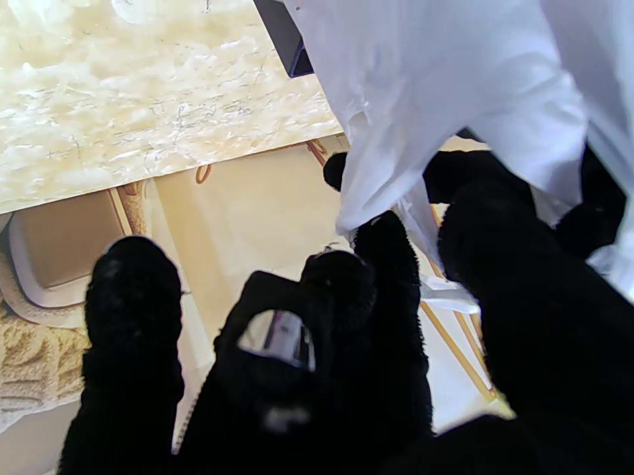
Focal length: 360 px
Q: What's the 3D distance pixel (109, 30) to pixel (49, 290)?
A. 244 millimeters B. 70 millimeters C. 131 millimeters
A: A
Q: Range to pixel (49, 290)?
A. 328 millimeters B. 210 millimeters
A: A
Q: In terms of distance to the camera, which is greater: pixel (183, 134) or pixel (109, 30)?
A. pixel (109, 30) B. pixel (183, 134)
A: B
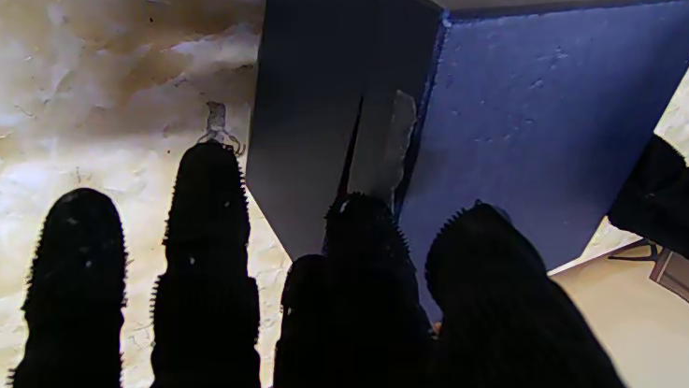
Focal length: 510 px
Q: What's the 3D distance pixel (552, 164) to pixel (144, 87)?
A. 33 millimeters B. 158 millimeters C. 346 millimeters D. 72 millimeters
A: B
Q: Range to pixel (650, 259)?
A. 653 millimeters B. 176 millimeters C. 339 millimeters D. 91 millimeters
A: A
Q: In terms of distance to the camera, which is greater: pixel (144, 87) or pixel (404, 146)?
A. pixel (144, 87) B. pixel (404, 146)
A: A
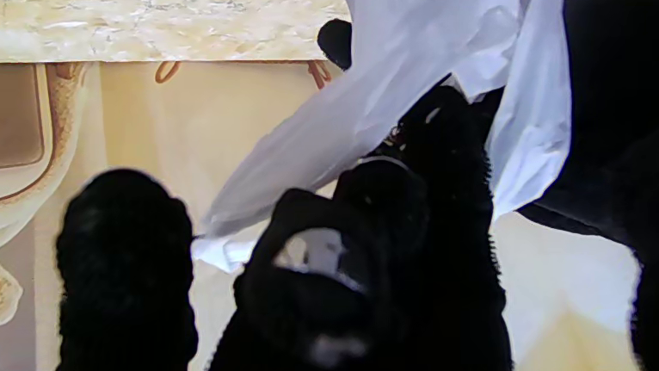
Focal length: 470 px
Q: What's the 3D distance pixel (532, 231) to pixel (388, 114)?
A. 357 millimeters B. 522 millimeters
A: B
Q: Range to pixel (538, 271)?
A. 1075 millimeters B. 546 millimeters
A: B
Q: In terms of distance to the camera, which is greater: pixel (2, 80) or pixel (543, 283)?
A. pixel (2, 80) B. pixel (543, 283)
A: B
